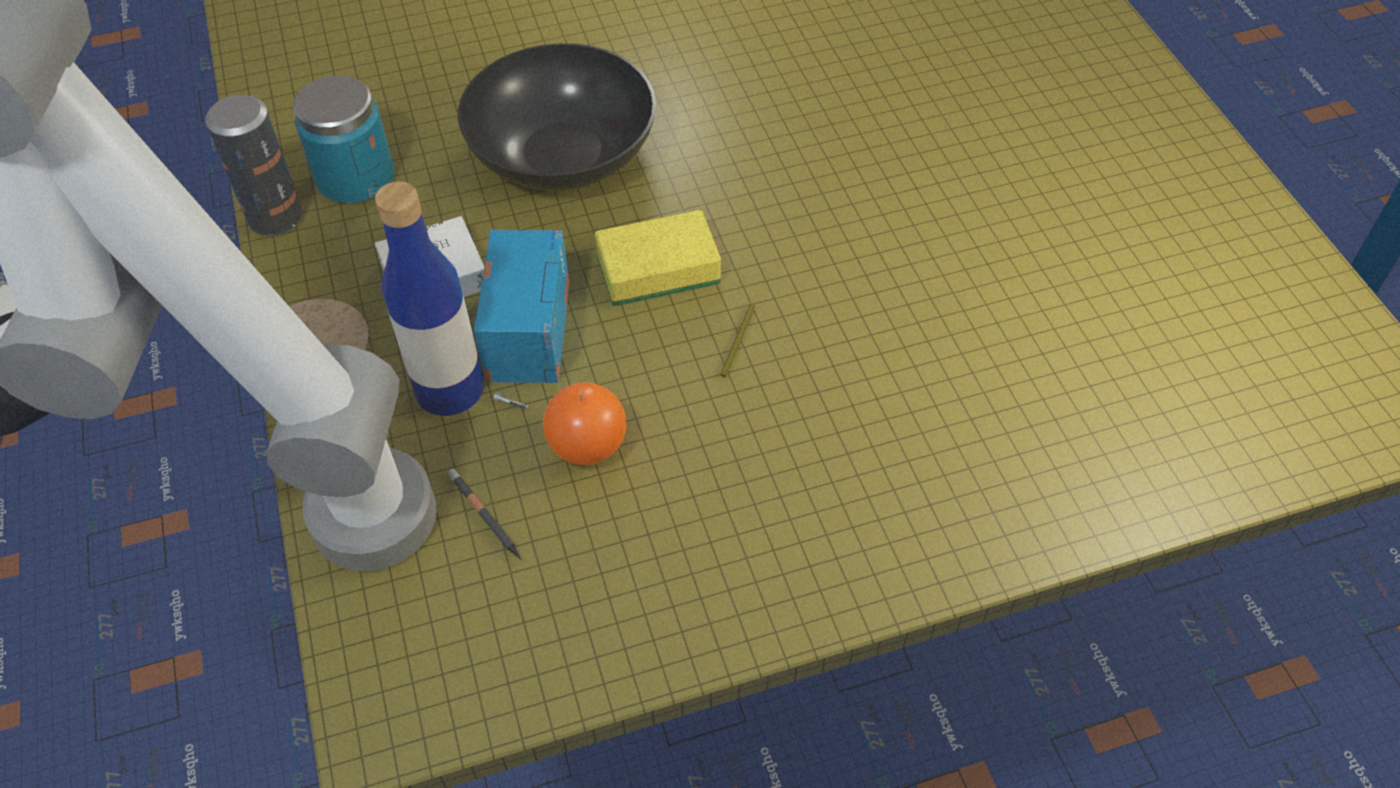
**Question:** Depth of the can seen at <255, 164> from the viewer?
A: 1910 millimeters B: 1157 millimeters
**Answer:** B

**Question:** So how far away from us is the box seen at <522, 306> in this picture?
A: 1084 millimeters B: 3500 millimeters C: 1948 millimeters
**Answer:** A

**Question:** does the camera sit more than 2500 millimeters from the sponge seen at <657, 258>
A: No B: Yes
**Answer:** A

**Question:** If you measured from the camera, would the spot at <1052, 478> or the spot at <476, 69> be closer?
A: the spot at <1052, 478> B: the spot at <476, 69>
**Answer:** A

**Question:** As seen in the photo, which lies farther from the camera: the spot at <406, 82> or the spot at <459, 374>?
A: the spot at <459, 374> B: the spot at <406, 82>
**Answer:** B

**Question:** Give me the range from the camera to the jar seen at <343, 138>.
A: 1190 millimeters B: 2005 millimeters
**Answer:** A

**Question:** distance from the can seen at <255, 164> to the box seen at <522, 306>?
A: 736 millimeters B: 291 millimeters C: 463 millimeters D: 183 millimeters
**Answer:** B

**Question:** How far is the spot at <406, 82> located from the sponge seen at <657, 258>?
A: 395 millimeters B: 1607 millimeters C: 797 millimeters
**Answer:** A

